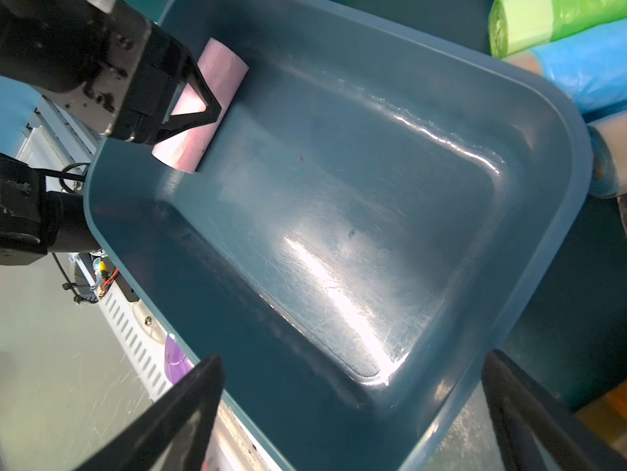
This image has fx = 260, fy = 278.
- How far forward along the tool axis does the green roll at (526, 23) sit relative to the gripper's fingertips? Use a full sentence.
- The approach-axis offset between the TCP and the green roll at (526, 23) is 14.8 cm.
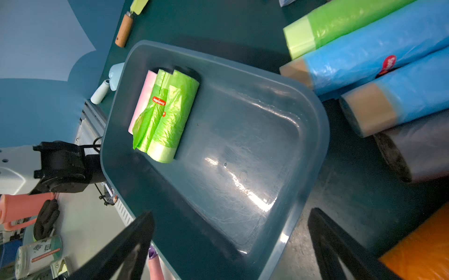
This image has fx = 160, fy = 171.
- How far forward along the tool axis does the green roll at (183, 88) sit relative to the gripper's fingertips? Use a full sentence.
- The approach-axis offset between the TCP and the green roll at (183, 88) is 20.2 cm.
